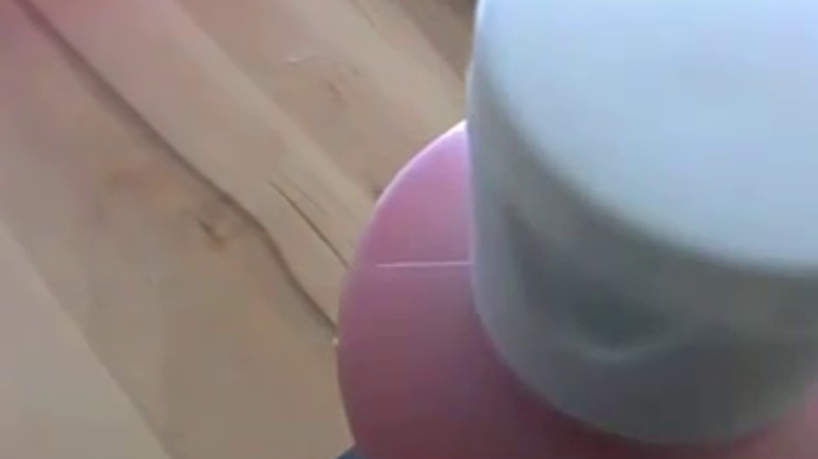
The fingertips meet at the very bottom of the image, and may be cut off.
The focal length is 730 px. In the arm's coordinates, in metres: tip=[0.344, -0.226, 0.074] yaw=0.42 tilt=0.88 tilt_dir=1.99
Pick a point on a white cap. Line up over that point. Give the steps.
White cap: at (754, 83)
Spot straight below the gripper: (584, 439)
Offset right in the picture ≈ 0.002 m
Offset up in the picture ≈ -0.010 m (measured in the arm's xy plane; from this camera angle, the point appears above the landing spot)
Picture right, in the arm's axes = (cos(yaw), sin(yaw)) = (cos(0.42), sin(0.42)) = (0.913, 0.408)
Picture up, in the arm's axes = (-sin(yaw), cos(yaw)) = (-0.408, 0.913)
Move = offset right × picture right + offset up × picture up = 0.002 × (0.913, 0.408) + (-0.010) × (-0.408, 0.913) = (0.006, -0.008) m
Target = tip + move = (0.344, -0.226) + (0.006, -0.008) = (0.350, -0.234) m
Length of the move = √(0.006² + (-0.008)²) = 0.010 m
Lined up already (within 0.02 m)? 0.010 < 0.02, so yes
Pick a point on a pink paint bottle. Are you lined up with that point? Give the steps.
Pink paint bottle: at (655, 251)
Spot straight below the gripper: (584, 439)
Offset right in the picture ≈ -0.004 m
Offset up in the picture ≈ -0.018 m (measured in the arm's xy plane; from this camera angle, the point appears above the landing spot)
Picture right, in the arm's axes = (cos(yaw), sin(yaw)) = (cos(0.42), sin(0.42)) = (0.913, 0.408)
Picture up, in the arm's axes = (-sin(yaw), cos(yaw)) = (-0.408, 0.913)
Move = offset right × picture right + offset up × picture up = -0.004 × (0.913, 0.408) + (-0.018) × (-0.408, 0.913) = (0.004, -0.018) m
Target = tip + move = (0.344, -0.226) + (0.004, -0.018) = (0.348, -0.244) m
Length of the move = √(0.004² + (-0.018)²) = 0.018 m
Lined up (within 0.02 m)? 0.018 < 0.02, so yes
